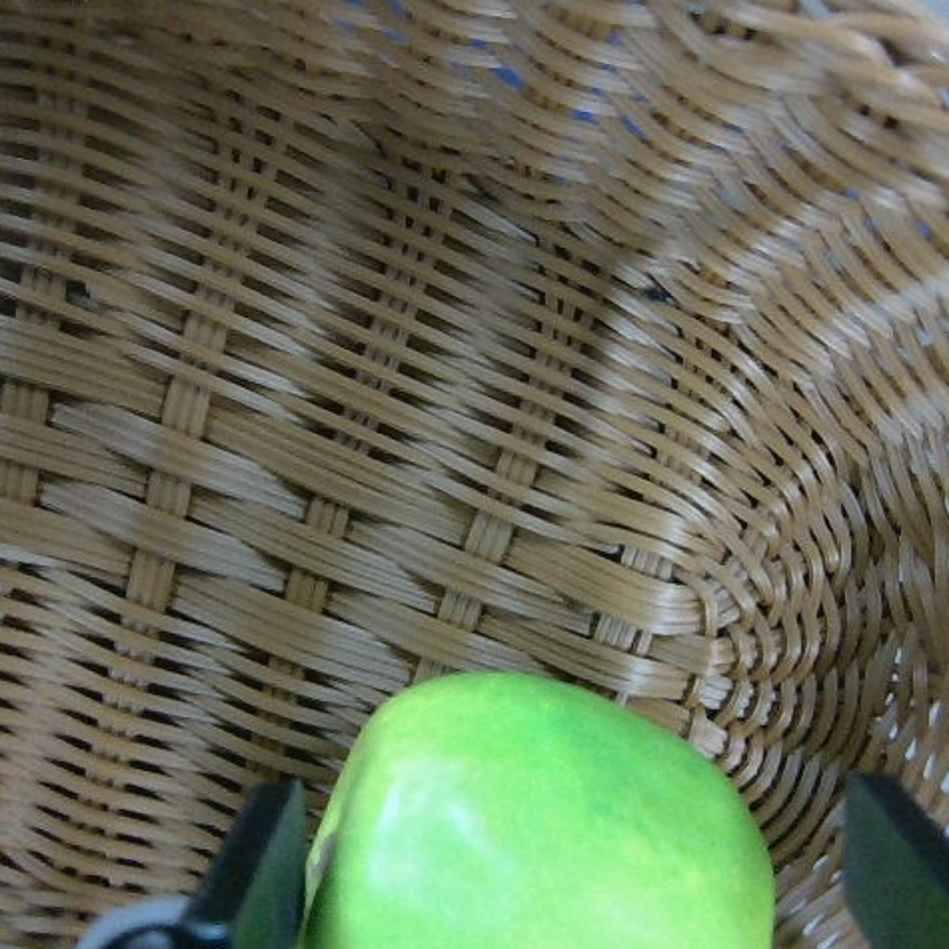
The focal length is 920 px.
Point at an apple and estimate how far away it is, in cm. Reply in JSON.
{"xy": [508, 810], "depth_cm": 14.3}
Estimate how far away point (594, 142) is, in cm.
17.1
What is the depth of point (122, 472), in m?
0.19
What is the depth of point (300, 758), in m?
0.20
